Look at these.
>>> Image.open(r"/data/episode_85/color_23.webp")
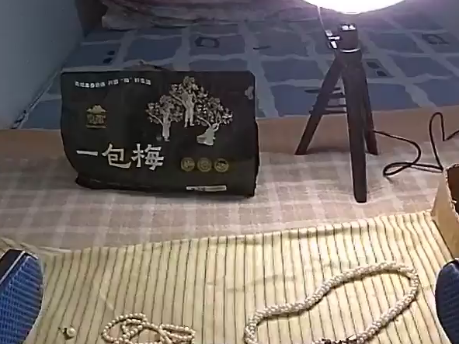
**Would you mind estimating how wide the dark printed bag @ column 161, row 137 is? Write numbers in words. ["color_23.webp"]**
Fourteen centimetres.

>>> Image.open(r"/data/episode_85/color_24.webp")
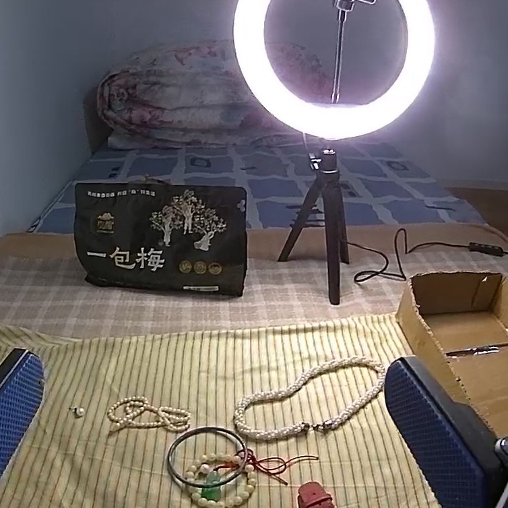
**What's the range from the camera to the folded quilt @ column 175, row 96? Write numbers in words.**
One hundred eighteen centimetres.

